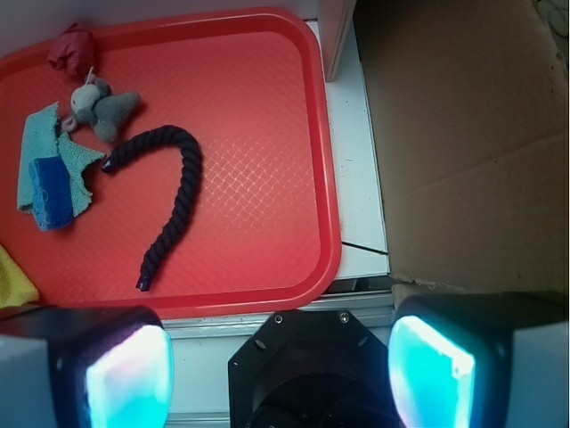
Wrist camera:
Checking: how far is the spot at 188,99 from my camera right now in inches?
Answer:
11.8
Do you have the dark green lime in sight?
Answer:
no
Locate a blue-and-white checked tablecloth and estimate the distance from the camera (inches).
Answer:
not in this picture
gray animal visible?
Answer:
yes
